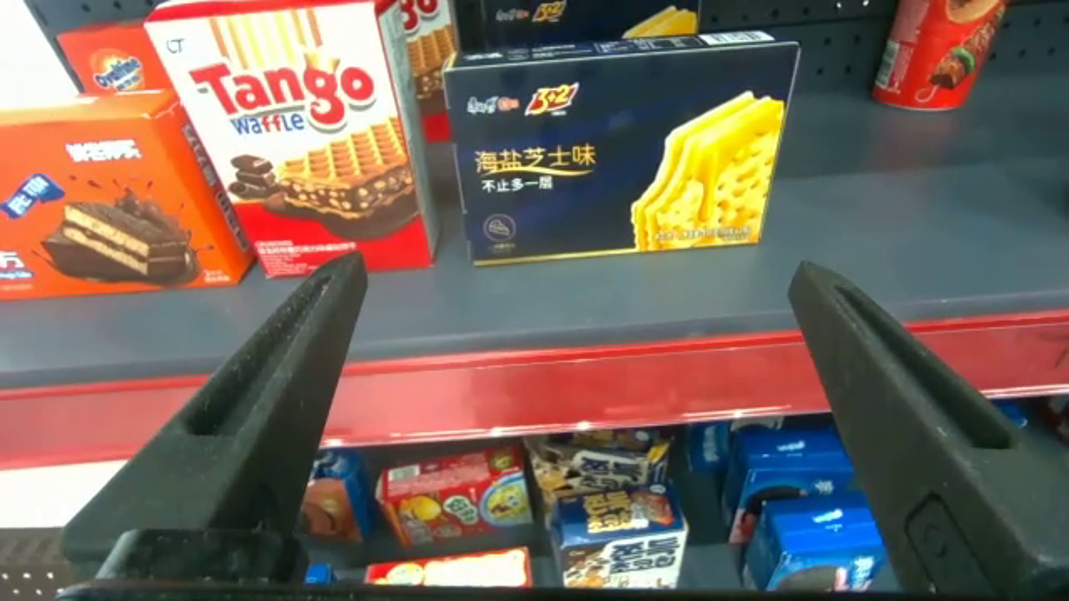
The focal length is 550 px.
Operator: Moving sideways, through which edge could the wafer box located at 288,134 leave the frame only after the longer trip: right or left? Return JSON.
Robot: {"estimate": "right"}
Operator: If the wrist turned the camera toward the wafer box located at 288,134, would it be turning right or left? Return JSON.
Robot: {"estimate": "left"}
